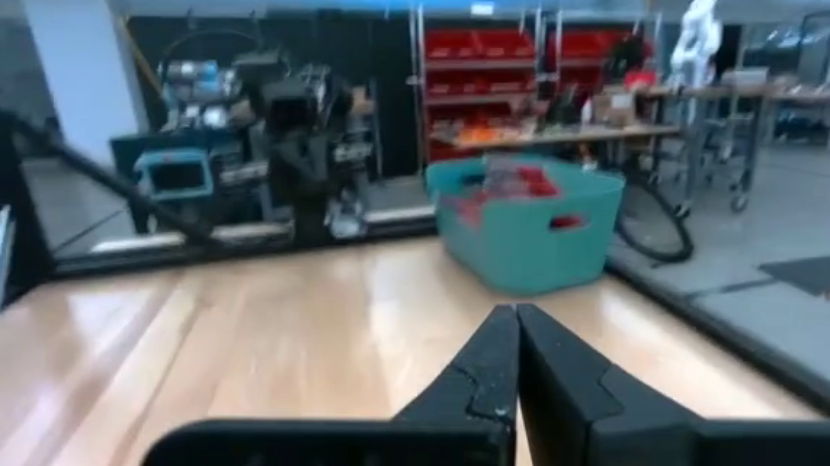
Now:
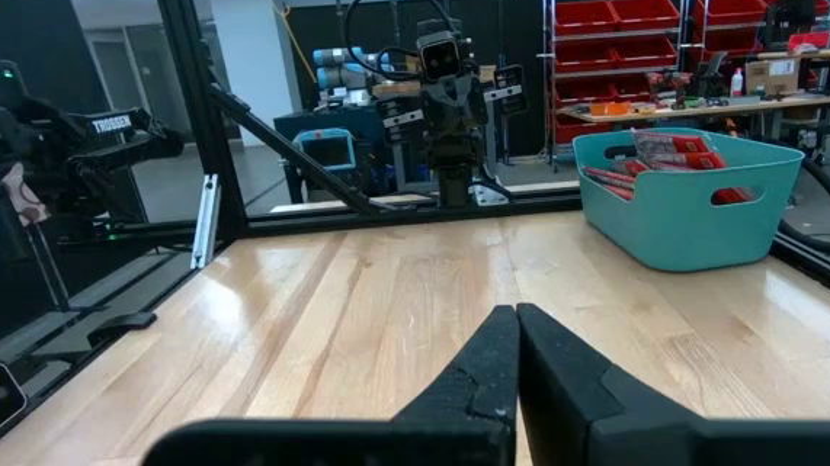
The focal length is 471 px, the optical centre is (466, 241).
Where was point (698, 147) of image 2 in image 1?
[539, 177]
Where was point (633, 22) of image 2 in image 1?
[495, 55]
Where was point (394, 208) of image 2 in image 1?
[240, 242]
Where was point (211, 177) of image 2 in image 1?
[3, 210]
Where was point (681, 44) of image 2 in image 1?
[538, 76]
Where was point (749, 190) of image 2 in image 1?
[580, 217]
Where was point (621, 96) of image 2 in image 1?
[488, 122]
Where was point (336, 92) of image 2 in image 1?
[188, 111]
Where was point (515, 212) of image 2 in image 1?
[375, 241]
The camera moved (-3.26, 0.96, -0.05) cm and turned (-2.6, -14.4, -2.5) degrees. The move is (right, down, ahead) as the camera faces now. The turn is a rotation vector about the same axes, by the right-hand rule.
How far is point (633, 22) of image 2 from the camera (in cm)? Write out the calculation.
In image 1: (495, 55)
Lens distortion: small
Corrected for the turn = (495, 55) rotated by (2.6, 14.4, 2.5) degrees = (630, 24)
Parallax in x = 630 - 633 = -3 px, too small to triangulate
Estimated depth ≈ 362.9 cm
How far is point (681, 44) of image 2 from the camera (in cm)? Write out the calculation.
In image 1: (538, 76)
Lens distortion: small
Corrected for the turn = (538, 76) rotated by (2.6, 14.4, 2.5) degrees = (678, 44)
Parallax in x = 678 - 681 = -3 px, too small to triangulate
Estimated depth ≈ 364.5 cm
